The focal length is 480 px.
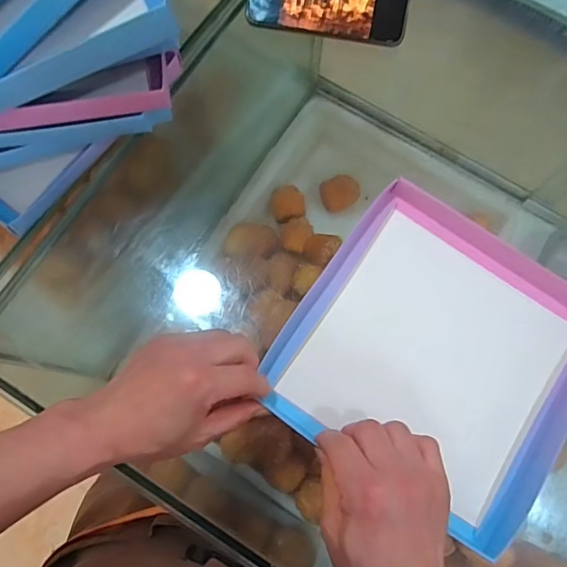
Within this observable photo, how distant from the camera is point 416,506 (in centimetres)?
30.9

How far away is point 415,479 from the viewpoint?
316 millimetres

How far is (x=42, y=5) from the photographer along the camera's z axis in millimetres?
326

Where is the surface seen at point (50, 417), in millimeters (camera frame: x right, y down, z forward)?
(-159, 92, 324)

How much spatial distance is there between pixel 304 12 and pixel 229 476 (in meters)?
0.553

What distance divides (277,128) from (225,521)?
0.618 metres

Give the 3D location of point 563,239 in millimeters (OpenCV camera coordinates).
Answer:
(439, -69, 746)

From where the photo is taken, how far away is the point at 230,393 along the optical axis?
339 mm

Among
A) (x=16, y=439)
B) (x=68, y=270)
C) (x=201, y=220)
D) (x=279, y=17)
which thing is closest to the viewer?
(x=16, y=439)

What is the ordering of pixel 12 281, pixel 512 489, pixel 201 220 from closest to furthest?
pixel 512 489 < pixel 12 281 < pixel 201 220

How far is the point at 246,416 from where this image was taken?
14.49 inches

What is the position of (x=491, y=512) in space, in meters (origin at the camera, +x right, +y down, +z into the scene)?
(0.166, 0.183, 0.374)

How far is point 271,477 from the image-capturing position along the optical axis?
60.9 centimetres

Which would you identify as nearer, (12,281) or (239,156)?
(12,281)

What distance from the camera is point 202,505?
1.984ft

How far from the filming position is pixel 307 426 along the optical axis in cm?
38.4

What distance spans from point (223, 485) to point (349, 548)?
35.1cm

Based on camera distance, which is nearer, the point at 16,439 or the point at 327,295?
the point at 16,439

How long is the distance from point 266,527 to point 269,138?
60.6cm

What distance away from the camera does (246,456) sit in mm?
586

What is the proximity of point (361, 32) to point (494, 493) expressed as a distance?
17.62 inches

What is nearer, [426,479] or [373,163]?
[426,479]

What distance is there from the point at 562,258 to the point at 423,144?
29.9cm
